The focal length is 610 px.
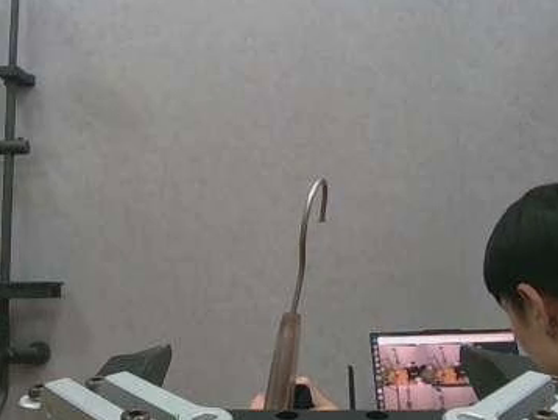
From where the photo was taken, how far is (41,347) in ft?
5.01

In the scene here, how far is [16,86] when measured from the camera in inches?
62.95

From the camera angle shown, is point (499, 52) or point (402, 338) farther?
point (499, 52)

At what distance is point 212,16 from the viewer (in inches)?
64.94

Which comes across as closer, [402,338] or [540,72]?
[402,338]

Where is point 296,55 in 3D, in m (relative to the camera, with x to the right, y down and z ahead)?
(0.049, -0.416, 1.641)

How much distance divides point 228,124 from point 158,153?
20.0 centimetres

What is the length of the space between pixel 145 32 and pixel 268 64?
342 millimetres

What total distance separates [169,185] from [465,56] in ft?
2.85

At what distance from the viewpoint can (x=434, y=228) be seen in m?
1.60

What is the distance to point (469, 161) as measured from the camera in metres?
1.62

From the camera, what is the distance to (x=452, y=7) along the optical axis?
1664 millimetres

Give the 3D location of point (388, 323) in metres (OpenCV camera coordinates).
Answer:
(0.284, 0.294, 1.567)

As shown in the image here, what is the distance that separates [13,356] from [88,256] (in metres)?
0.30

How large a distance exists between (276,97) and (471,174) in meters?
0.56

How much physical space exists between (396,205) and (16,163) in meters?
1.00

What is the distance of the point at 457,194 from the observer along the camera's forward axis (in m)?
1.61

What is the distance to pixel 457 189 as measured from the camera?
1.61 meters

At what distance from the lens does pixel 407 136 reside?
1622mm

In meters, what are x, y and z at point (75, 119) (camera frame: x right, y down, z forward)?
(-0.535, -0.239, 1.611)
